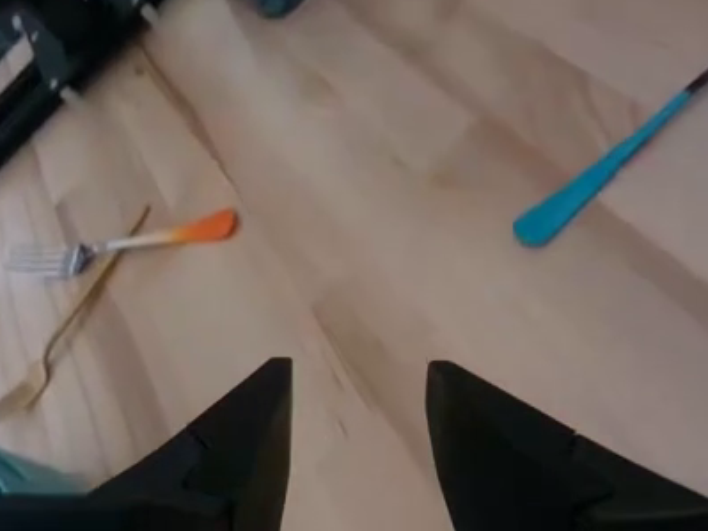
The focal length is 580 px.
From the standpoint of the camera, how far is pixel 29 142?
54.3 cm

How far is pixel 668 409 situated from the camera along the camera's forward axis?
22.3 cm

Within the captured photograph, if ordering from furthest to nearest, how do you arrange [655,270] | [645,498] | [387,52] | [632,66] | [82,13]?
[82,13], [387,52], [632,66], [655,270], [645,498]

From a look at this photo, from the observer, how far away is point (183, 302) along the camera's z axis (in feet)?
1.18

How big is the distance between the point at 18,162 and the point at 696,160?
54.9cm

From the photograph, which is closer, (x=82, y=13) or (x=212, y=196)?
(x=212, y=196)

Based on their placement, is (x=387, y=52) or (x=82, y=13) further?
(x=82, y=13)

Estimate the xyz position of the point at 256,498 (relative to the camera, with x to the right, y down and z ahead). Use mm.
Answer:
(-12, 29, 69)

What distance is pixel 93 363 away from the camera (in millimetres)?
374

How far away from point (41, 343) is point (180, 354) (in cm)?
14.1

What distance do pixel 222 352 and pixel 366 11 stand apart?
24.9cm

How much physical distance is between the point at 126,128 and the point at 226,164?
0.441ft

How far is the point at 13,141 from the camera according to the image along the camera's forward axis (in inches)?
21.42

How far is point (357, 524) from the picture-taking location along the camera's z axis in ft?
0.83

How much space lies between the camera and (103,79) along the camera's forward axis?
1.731ft

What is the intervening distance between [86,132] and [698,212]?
0.47 meters

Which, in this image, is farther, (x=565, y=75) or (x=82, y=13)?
(x=82, y=13)

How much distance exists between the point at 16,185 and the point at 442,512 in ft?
1.59

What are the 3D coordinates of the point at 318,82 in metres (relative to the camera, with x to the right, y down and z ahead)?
(-0.025, -0.122, 0.390)

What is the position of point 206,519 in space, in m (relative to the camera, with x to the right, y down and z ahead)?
(-0.013, 0.023, 0.050)

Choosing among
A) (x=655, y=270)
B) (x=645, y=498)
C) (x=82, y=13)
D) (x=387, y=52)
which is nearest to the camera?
(x=645, y=498)

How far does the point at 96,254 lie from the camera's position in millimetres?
421

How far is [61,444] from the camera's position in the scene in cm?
35.5
